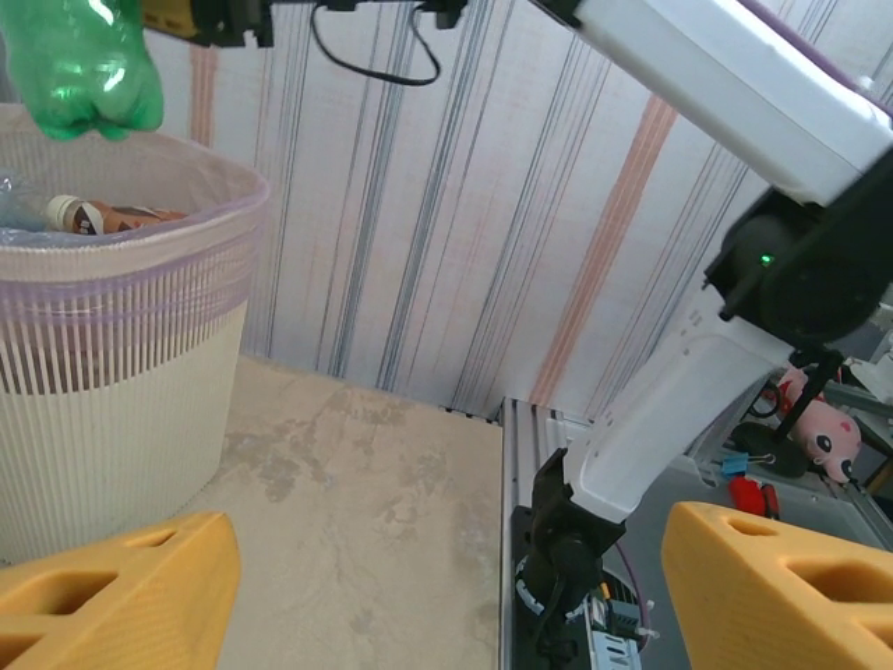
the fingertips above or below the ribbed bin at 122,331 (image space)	below
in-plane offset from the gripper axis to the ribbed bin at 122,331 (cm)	20.2 to the left; 7.6 down
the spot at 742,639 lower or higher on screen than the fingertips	lower
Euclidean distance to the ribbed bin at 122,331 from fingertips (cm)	31.8
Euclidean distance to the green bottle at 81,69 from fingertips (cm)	27.4
